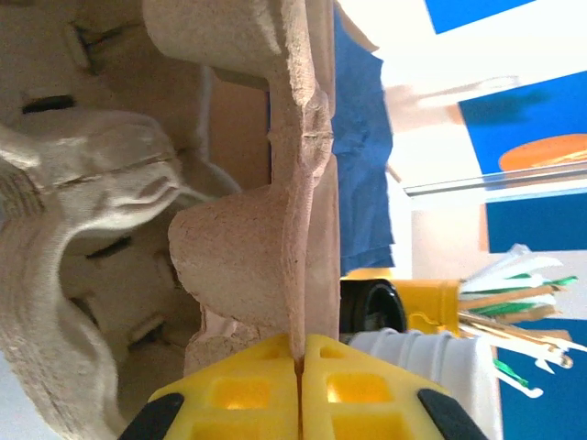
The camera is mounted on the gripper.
Prompt: Any idea how far the spot at (242,318) is from the brown pulp cup carrier at pixel (248,247)?
Response: 23 millimeters.

Prompt: Is the spot at (353,153) or the brown pulp cup carrier at pixel (248,247) the nearer one?
(A) the brown pulp cup carrier at pixel (248,247)
(B) the spot at (353,153)
Response: (A)

Prompt: Say the depth of the spot at (223,208).
(A) 68 millimeters
(B) 101 millimeters
Response: (B)

Prompt: If you measured straight from the spot at (204,199) to the spot at (296,403) with a ruler, what would you get?
(A) 60 millimeters
(B) 107 millimeters
Response: (B)

Prompt: For this image, determine the depth of the spot at (109,416).
(A) 112 millimeters
(B) 25 millimeters
(C) 53 millimeters
Response: (A)

Prompt: camera to the spot at (242,318) longer than camera to the spot at (372,322)?
(A) Yes
(B) No
Response: (B)

Prompt: Can you see whether the spot at (296,403) or the spot at (204,199) is farther from the camera?
(A) the spot at (296,403)
(B) the spot at (204,199)
Response: (B)

